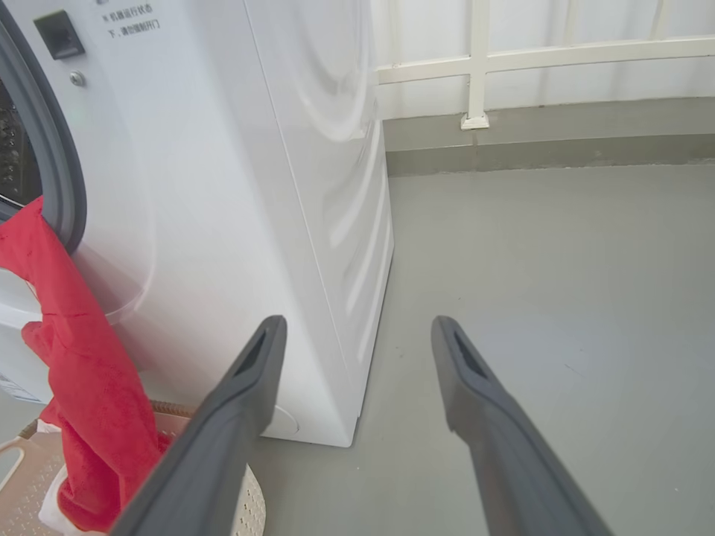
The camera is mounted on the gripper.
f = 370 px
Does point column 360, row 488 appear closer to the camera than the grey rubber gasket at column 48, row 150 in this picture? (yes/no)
no

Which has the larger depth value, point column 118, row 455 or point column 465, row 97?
point column 465, row 97

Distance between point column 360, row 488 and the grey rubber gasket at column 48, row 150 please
41.8 cm

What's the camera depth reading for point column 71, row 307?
27.7 cm

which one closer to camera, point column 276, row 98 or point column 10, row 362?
point column 276, row 98

